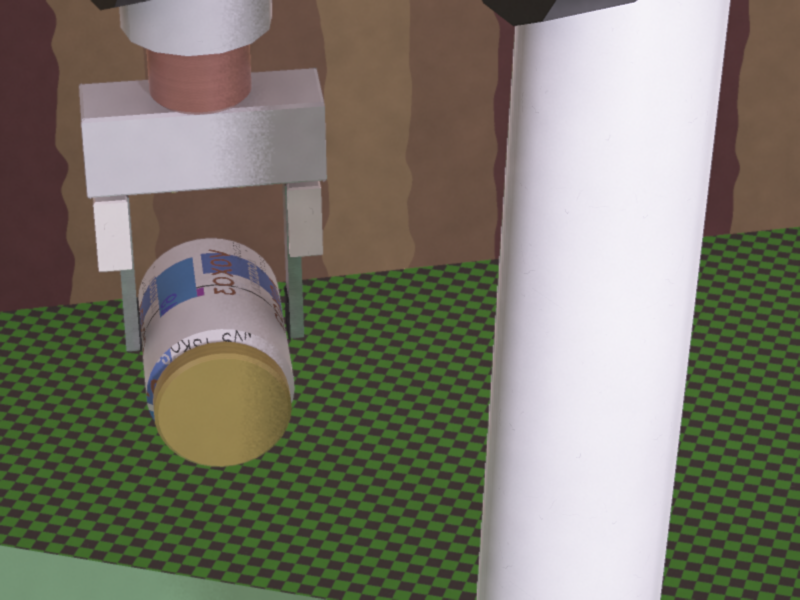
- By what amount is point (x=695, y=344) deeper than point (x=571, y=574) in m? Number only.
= 2.32
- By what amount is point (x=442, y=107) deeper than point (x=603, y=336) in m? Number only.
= 2.46
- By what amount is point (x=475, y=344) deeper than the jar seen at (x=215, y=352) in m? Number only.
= 2.00
